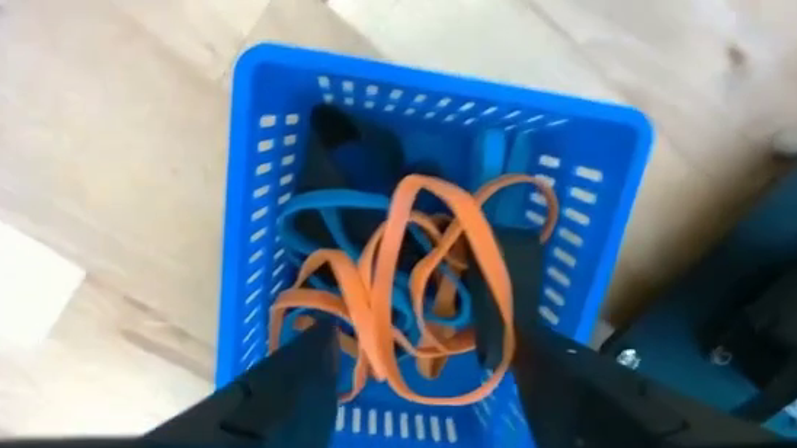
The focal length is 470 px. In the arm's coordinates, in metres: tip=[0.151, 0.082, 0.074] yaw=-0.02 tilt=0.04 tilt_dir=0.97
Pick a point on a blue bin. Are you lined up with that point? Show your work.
Blue bin: pixel (272, 173)
Where the gripper would land: (415, 269)
Offset right in the image ≈ -0.046 m
Offset up in the image ≈ 0.030 m
Image right, in the arm's axes = (cos(yaw), sin(yaw)) = (cos(-0.02), sin(-0.02)) = (1.000, -0.020)
Image up, in the arm's axes = (-sin(yaw), cos(yaw)) = (0.020, 1.000)
Move = offset right · image right + offset up · image up = -0.046 · (1.000, -0.020) + 0.030 · (0.020, 1.000) = (-0.045, 0.031) m
Target = tip + move = (0.151, 0.082) + (-0.045, 0.031) = (0.106, 0.113) m
Length of the move = √((-0.045)² + 0.031²) = 0.055 m
Lined up (within 0.02 m)? 0.055 ≥ 0.02, so no
